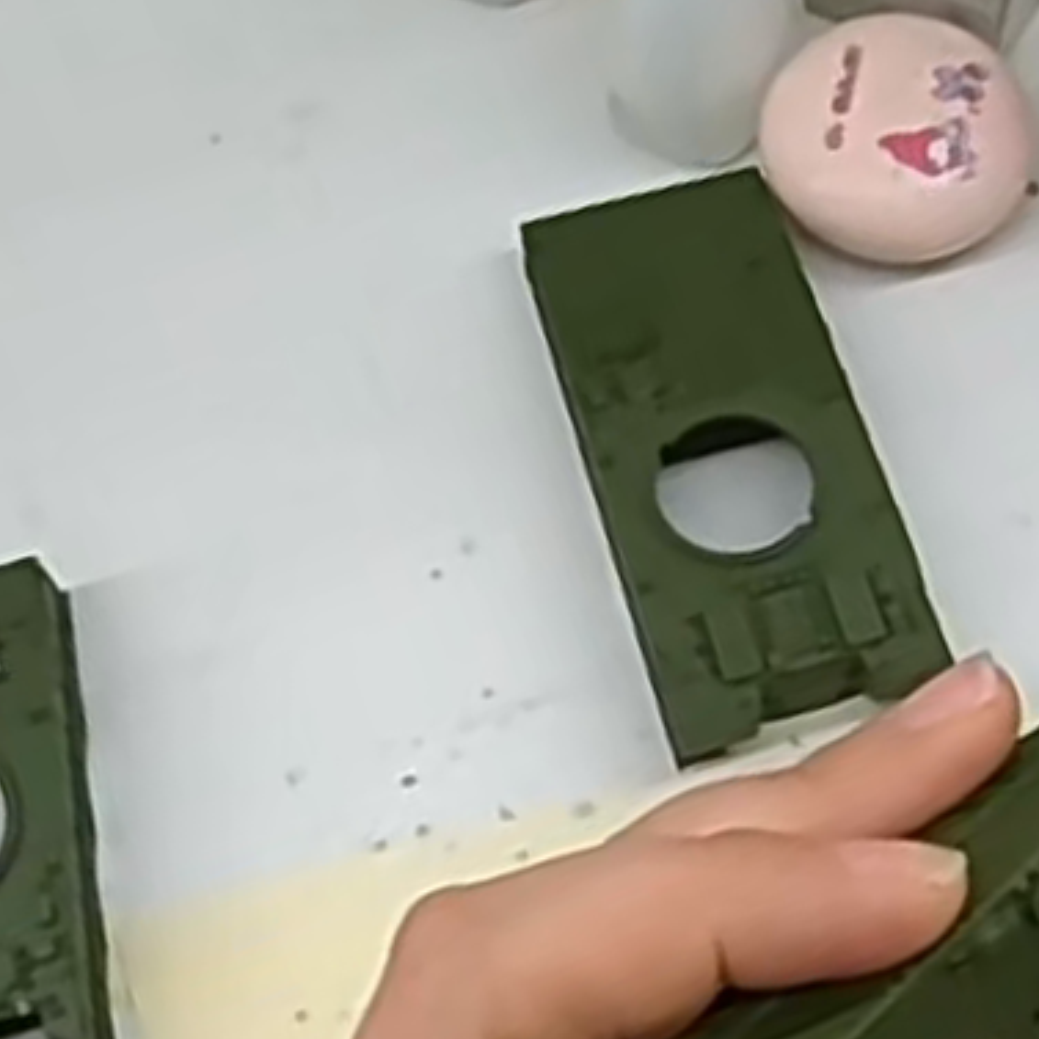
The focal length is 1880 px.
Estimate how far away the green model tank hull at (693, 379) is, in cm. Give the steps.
Opposite edges: (644, 193), (810, 716)
Real size ~ 9.3 cm
Apparent size = sqrt((810 - 644)**2 + (716 - 193)**2) = 549 px
Distance from the camera = focal length * real size / apparent size = 1880 * 9.3 / 549 = 31.8 cm
